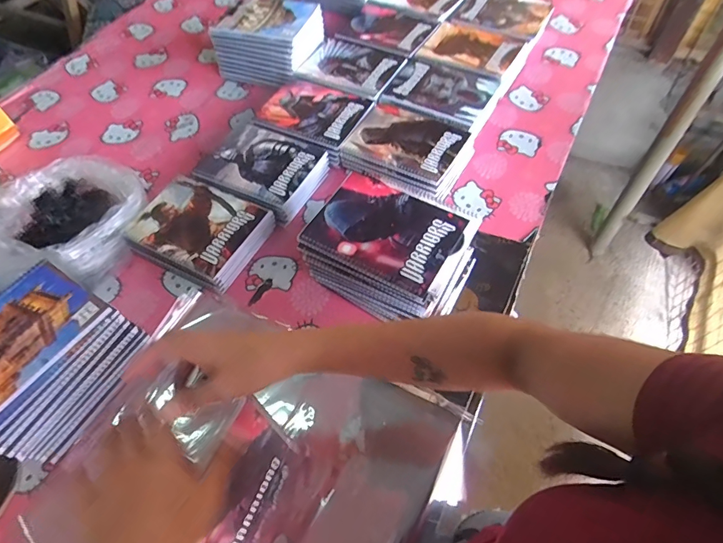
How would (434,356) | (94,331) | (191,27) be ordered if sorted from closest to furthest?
1. (434,356)
2. (94,331)
3. (191,27)

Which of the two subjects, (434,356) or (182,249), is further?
(182,249)

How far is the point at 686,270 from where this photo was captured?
1.847 meters

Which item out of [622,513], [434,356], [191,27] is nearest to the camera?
[622,513]

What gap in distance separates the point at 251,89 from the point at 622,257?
5.704 ft

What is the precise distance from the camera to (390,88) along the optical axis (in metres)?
0.940

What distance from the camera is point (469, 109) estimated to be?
885 mm

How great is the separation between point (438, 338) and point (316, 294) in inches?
13.74

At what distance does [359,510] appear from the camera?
22.28 inches

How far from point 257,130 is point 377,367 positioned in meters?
0.627

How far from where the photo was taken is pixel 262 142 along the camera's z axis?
852 mm

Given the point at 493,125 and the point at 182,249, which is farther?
the point at 493,125

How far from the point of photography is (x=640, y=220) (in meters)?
1.753

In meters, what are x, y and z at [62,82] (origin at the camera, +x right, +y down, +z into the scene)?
(-0.749, -0.472, 1.114)

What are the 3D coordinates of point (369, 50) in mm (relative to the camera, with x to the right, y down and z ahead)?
(20, -510, 1027)

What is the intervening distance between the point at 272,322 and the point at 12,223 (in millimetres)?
511

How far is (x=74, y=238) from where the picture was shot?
0.708 metres

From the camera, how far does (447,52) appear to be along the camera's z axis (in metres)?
1.016

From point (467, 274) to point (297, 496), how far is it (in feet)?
1.341

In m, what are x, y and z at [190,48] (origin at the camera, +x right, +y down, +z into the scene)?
(-0.448, -0.584, 1.165)

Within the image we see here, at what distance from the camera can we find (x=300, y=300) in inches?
28.34

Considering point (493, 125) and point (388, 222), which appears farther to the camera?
point (493, 125)

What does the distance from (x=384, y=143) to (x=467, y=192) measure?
0.593 ft
